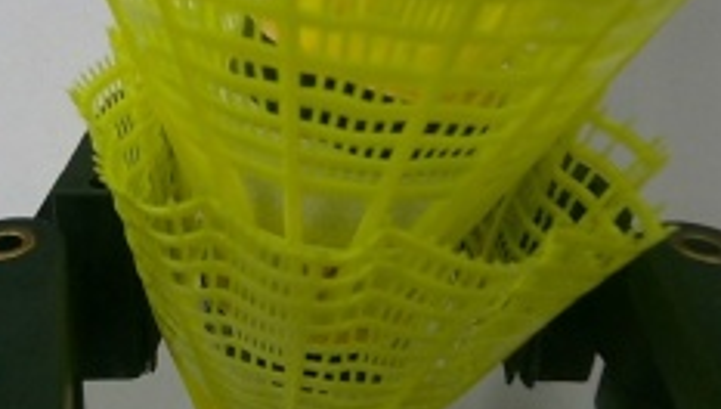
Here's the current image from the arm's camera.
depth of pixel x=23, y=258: 7.1 centimeters
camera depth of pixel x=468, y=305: 6.9 centimeters
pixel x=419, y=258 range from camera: 6.4 centimeters
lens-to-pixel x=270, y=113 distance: 5.6 centimeters
